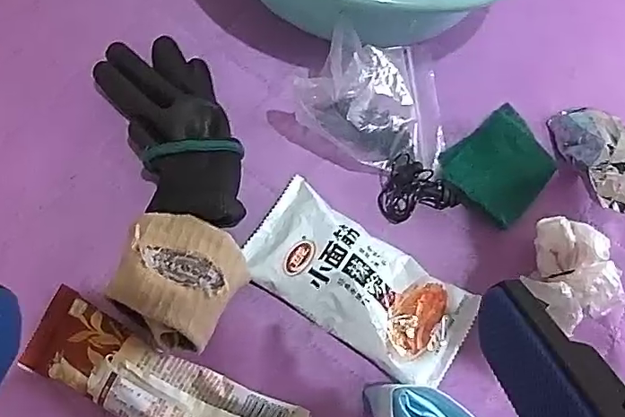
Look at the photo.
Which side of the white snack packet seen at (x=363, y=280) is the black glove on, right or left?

left

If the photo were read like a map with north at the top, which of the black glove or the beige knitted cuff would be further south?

the beige knitted cuff

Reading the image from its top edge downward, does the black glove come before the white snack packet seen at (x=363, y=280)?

yes

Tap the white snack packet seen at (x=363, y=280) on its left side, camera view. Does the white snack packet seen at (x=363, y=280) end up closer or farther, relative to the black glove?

farther

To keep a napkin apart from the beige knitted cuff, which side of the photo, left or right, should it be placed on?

right

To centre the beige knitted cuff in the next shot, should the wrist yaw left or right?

left

